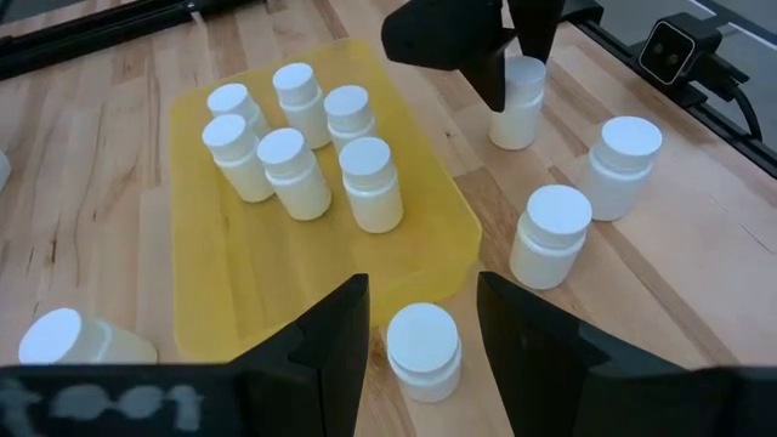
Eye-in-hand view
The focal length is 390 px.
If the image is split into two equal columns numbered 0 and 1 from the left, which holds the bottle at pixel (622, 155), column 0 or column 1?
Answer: column 1
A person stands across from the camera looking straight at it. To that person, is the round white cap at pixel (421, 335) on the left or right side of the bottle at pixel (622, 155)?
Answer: right
